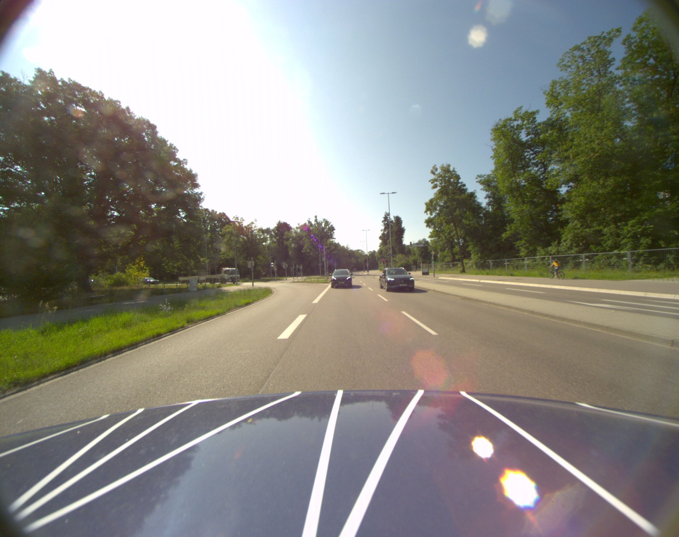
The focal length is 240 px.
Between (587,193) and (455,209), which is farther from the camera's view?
(455,209)

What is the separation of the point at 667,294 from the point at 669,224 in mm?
16819

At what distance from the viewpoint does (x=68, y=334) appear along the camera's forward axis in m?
6.21

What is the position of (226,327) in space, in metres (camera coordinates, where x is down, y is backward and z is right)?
(1.81, -7.69, -3.67)

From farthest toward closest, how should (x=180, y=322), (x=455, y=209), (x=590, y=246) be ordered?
(x=455, y=209)
(x=590, y=246)
(x=180, y=322)

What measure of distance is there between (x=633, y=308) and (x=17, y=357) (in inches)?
700

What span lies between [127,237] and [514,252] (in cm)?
5175

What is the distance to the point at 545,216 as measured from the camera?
102 feet

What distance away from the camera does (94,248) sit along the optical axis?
1464 cm

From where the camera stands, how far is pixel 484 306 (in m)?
9.51

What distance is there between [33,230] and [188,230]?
49.7 feet

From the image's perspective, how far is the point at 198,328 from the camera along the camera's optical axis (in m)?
7.73

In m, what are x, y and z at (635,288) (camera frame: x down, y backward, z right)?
(0.95, -13.50, 16.67)

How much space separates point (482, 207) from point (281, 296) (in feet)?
134

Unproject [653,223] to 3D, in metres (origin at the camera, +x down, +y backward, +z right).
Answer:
(-3.77, -18.92, 24.82)

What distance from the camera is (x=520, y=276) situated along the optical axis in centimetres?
2621

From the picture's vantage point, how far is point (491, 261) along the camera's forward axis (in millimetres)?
36272

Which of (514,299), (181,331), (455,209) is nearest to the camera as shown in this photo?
(181,331)

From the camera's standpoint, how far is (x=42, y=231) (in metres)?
11.4

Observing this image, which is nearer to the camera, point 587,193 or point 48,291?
point 48,291

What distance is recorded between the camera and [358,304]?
11.3 metres

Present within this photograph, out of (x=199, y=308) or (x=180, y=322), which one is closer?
(x=180, y=322)

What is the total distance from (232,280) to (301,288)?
21515 millimetres
